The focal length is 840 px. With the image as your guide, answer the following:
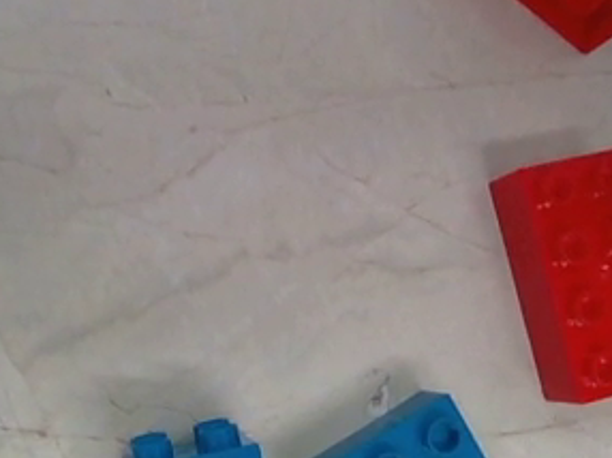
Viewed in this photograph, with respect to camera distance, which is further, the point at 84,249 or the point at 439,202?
the point at 439,202

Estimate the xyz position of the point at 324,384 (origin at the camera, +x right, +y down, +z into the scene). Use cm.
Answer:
(0.5, 4.2, 22.6)

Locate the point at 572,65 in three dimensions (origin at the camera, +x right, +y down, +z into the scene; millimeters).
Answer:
(79, -49, 257)

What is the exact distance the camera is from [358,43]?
243 millimetres

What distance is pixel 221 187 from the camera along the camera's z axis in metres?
0.228

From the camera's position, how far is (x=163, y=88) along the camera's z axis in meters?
0.228

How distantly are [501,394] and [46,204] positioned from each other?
13.4cm

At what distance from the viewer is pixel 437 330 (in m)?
0.235

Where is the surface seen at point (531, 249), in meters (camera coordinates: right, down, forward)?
(0.060, 0.006, 0.229)

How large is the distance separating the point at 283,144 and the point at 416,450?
0.289ft

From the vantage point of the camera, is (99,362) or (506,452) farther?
(506,452)

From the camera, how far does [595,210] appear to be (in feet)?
0.750

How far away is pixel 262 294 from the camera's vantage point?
22.6 centimetres

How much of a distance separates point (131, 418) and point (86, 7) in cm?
11.1

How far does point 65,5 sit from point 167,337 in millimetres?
95

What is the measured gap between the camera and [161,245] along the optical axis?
8.74 inches

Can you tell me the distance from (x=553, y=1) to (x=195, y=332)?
0.457 feet

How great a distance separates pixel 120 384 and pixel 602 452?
13.5 centimetres

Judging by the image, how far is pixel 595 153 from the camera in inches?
9.16

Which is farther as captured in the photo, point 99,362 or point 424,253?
point 424,253

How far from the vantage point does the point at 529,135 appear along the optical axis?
250mm
